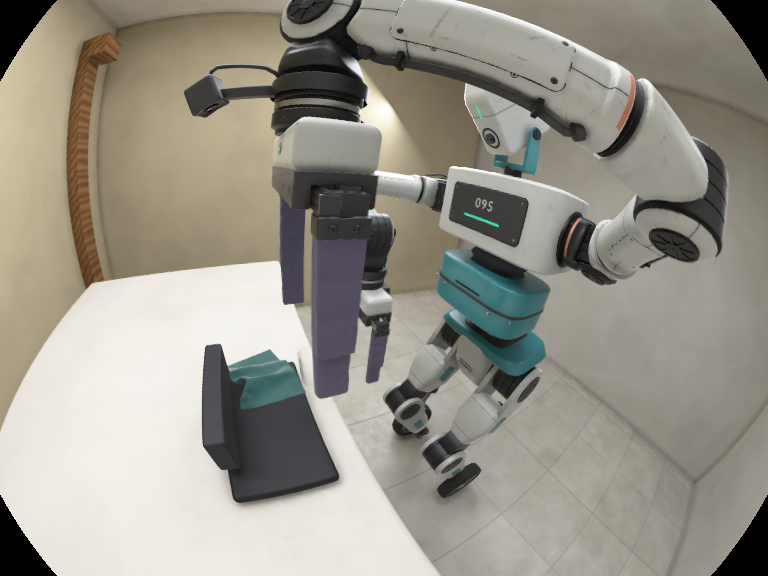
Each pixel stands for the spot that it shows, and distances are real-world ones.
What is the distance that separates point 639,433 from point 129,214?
3.99 m

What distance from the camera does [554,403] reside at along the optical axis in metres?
1.43

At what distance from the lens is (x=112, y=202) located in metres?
1.04

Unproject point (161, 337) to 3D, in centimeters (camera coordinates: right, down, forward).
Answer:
(-62.8, 14.0, 54.5)

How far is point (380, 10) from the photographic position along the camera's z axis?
93 mm

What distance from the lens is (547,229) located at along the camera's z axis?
393 millimetres

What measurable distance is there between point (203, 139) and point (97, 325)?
4.430ft

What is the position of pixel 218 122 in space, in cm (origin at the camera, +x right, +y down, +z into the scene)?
(-108.1, -108.1, 123.6)

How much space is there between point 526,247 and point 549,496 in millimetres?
1313

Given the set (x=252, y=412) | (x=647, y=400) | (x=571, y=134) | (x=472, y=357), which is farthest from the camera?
(x=647, y=400)

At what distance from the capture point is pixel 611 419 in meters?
1.24

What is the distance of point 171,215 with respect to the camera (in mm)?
1342

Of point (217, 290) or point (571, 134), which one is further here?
point (217, 290)

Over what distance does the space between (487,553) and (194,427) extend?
1.16m

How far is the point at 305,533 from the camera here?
0.823ft

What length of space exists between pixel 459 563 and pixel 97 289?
1868 mm

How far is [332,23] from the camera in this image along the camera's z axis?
3.93 inches

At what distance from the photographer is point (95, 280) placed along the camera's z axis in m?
0.91

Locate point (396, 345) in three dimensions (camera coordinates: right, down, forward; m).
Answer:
(0.091, 0.420, 1.886)

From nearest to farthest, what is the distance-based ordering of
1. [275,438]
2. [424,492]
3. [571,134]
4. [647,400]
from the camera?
[571,134] < [275,438] < [424,492] < [647,400]

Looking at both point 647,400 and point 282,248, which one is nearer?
point 282,248

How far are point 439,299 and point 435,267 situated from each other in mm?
342

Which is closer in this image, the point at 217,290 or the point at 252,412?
the point at 252,412
